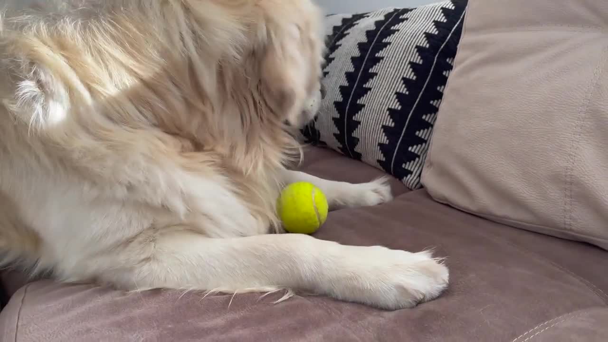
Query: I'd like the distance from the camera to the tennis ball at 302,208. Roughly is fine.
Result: 72 centimetres
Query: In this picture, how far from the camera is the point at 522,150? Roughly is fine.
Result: 67 centimetres
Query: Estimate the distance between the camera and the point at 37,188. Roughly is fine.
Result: 63 centimetres
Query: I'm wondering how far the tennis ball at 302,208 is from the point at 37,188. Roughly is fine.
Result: 31 centimetres
